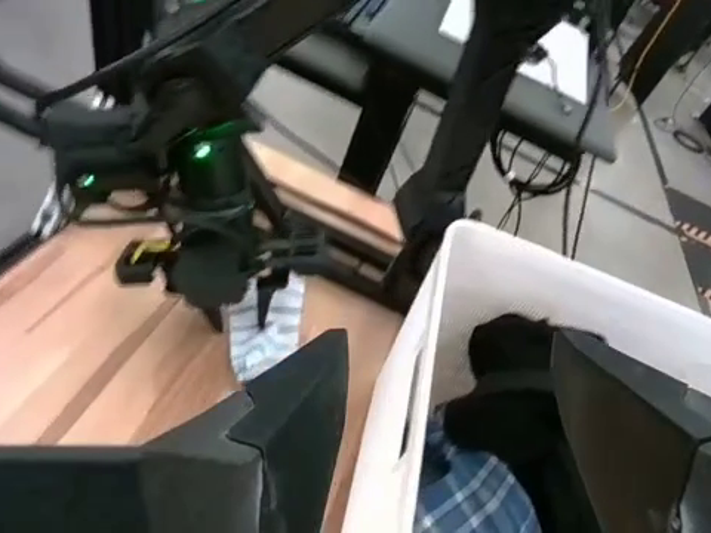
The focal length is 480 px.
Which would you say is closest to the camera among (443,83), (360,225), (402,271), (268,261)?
(268,261)

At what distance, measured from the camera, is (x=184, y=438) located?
63 mm

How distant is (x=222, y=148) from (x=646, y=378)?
0.33 m

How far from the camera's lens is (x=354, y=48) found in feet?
2.88

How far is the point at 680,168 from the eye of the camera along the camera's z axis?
3.27m

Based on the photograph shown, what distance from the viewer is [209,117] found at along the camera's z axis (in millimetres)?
339

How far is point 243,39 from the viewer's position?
1.044ft

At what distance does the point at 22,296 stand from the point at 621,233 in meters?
2.70

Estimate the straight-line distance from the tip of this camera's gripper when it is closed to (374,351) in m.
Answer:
0.44

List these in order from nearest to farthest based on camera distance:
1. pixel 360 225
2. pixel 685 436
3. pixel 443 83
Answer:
pixel 685 436 < pixel 360 225 < pixel 443 83

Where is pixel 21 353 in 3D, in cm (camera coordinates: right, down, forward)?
(-28.6, 7.5, 44.2)

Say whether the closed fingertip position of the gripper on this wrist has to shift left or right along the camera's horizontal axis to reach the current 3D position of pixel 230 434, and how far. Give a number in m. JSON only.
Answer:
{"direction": "left", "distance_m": 0.038}

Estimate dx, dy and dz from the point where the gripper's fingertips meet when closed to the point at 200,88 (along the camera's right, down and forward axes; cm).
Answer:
(-12.1, -13.5, 21.7)

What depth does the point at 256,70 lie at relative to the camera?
0.33 m

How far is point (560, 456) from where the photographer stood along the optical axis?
34.5 centimetres

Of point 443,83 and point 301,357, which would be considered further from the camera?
point 443,83

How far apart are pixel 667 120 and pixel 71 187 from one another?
461.3cm

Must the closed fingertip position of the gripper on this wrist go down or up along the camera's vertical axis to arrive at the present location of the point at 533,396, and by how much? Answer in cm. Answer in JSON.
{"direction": "down", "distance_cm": 7.4}

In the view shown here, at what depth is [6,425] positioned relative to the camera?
0.40 meters

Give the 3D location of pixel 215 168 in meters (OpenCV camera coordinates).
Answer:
(-0.101, -0.072, 0.363)

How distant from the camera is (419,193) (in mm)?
480

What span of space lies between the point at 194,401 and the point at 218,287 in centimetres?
12.7

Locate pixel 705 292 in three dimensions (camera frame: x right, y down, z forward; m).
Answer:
(1.840, 0.136, 2.343)

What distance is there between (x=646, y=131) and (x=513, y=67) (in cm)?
389.2

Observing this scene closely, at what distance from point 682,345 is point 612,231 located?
7.806 feet

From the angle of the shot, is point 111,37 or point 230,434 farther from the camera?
point 111,37

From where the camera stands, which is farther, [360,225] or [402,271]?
[360,225]
